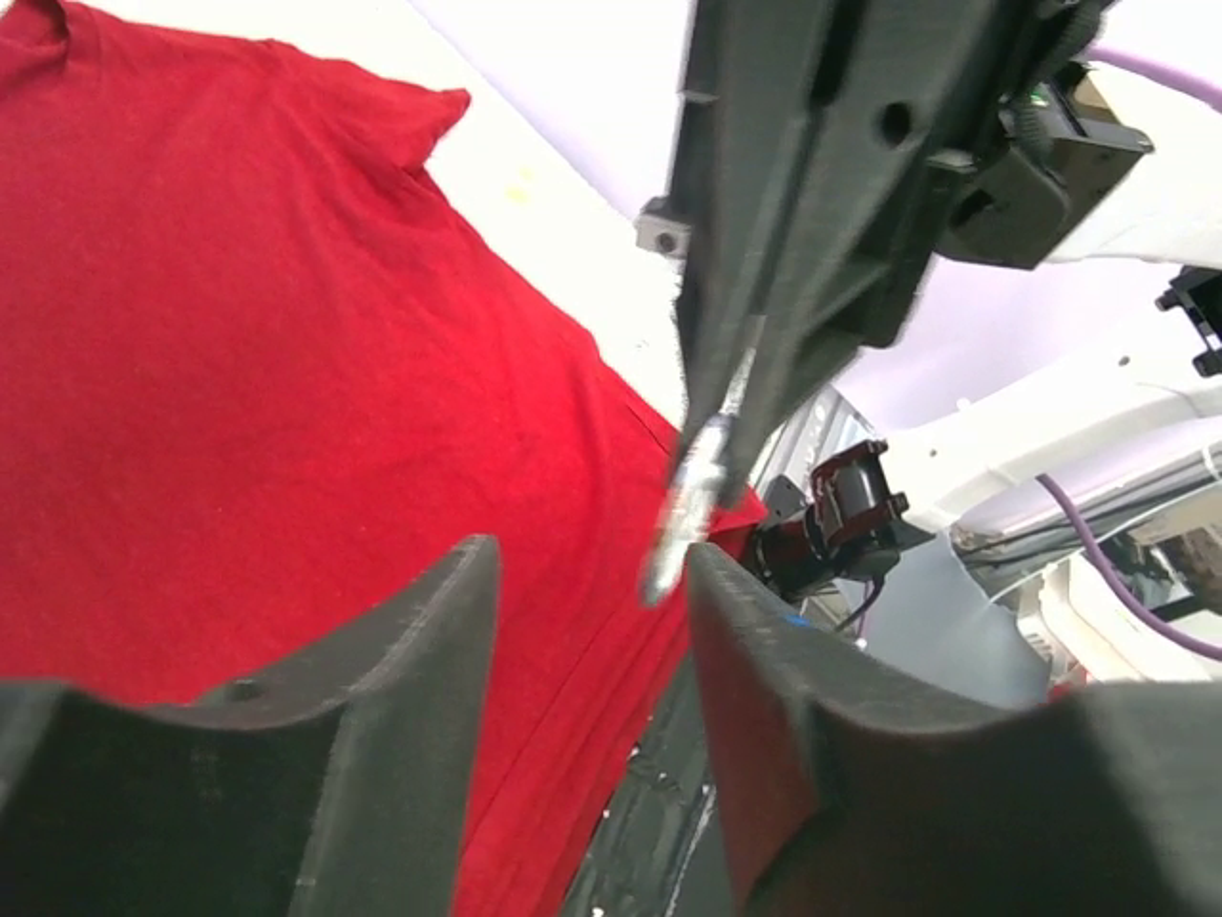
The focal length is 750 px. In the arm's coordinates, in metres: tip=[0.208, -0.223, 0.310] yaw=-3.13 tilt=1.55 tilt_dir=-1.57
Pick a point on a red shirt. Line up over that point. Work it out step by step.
Red shirt: pixel (281, 383)
Where the gripper would land: (250, 828)
Error right in the picture ≈ -0.052 m (measured in the arm's xy plane; from this camera angle, the point appears right of the landing spot)
Error up in the picture ≈ 0.246 m
Picture right, in the arm's axes = (cos(yaw), sin(yaw)) = (cos(-3.13), sin(-3.13)) = (-1.000, -0.012)
Picture up, in the arm's axes = (-sin(yaw), cos(yaw)) = (0.012, -1.000)
Move = error right × picture right + error up × picture up = -0.052 × (-1.000, -0.012) + 0.246 × (0.012, -1.000) = (0.055, -0.245) m
New position = tip + move = (0.208, -0.223) + (0.055, -0.245) = (0.263, -0.468) m
Distance to move = √(0.055² + (-0.245)²) = 0.251 m
Lined up before the move (within 0.02 m)? 0.251 ≥ 0.02, so no
